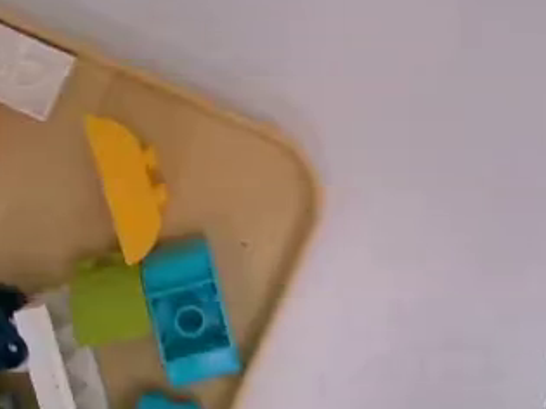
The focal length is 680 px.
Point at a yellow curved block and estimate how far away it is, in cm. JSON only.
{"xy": [127, 186], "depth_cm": 28.5}
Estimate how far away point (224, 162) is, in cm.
31.7
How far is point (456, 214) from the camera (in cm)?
32.1
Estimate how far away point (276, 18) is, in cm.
32.0
